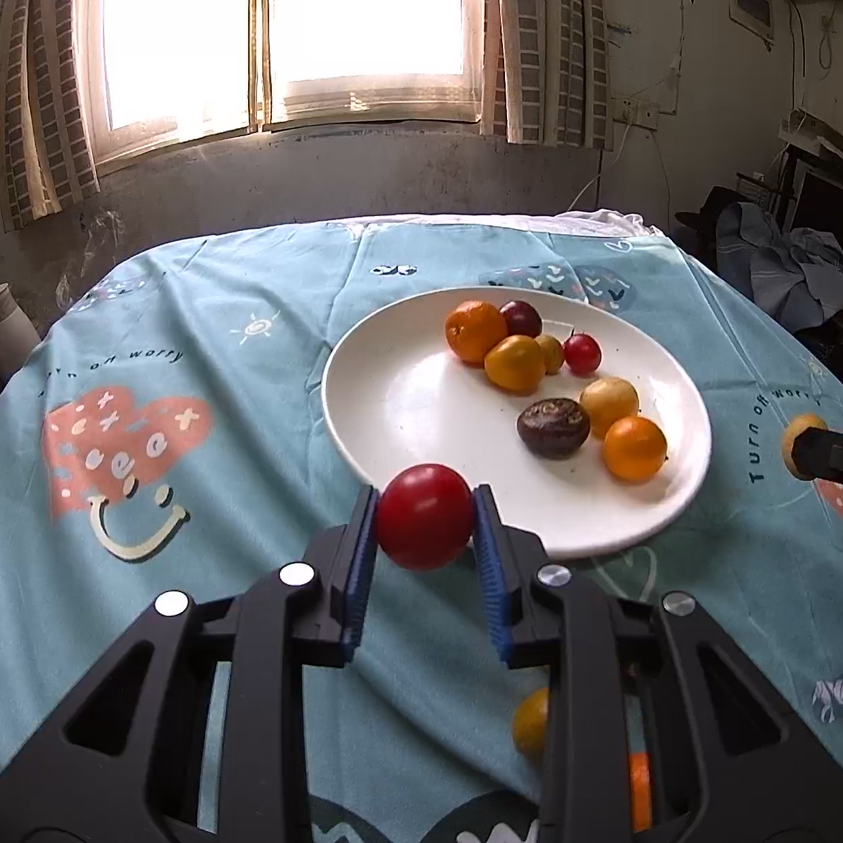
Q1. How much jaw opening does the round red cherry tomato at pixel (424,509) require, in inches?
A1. around 1.0 inches

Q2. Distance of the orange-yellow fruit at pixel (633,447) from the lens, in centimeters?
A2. around 21.1 centimeters

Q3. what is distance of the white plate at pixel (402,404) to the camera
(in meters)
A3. around 0.279 meters

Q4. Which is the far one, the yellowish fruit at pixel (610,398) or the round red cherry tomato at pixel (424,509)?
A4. the yellowish fruit

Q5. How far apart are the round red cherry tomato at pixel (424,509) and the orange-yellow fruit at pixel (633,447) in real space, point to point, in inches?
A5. around 6.2 inches

